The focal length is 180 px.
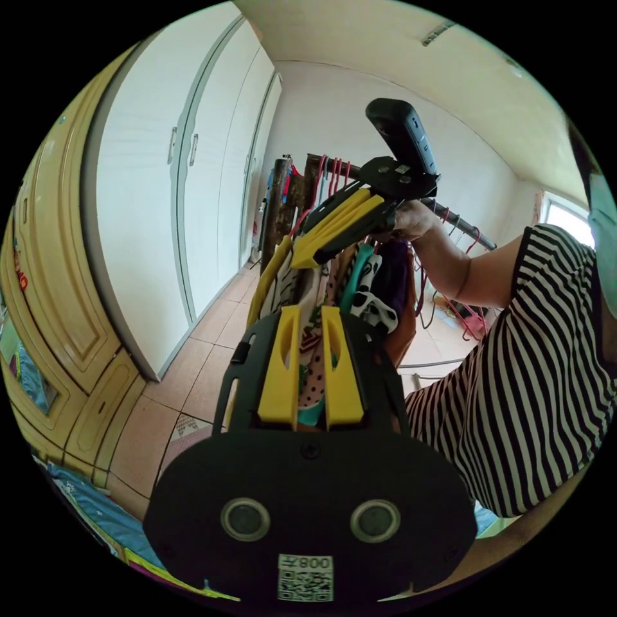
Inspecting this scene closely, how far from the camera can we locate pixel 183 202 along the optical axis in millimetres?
825

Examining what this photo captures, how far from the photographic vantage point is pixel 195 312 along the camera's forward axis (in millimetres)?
1388

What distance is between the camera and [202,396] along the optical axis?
102.3cm

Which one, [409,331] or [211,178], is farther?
[211,178]

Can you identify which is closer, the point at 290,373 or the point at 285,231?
the point at 290,373

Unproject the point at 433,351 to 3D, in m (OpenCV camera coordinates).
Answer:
(1.583, 0.505, 2.030)

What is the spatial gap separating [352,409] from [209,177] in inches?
61.71

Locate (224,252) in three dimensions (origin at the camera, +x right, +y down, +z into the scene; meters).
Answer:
(-0.941, -0.642, 1.717)

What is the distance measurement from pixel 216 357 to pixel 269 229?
1.274 meters

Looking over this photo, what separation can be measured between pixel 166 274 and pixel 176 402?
2.774ft

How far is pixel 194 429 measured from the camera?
2.740 ft

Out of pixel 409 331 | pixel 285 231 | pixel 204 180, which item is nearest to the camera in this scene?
pixel 409 331

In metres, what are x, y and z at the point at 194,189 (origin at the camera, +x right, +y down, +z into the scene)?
(-0.791, -0.816, 0.874)

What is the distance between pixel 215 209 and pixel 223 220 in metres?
0.209

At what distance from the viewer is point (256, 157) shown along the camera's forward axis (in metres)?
1.523

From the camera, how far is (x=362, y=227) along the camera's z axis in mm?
125

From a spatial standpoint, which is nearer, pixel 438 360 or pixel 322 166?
pixel 322 166

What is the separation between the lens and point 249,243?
242.6 cm

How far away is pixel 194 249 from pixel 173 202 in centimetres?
43.9

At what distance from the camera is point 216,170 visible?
101.2 cm

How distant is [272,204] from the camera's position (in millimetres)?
361

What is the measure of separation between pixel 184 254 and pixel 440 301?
14.582ft

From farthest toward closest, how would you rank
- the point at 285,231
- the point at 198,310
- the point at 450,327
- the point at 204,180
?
the point at 450,327, the point at 198,310, the point at 204,180, the point at 285,231
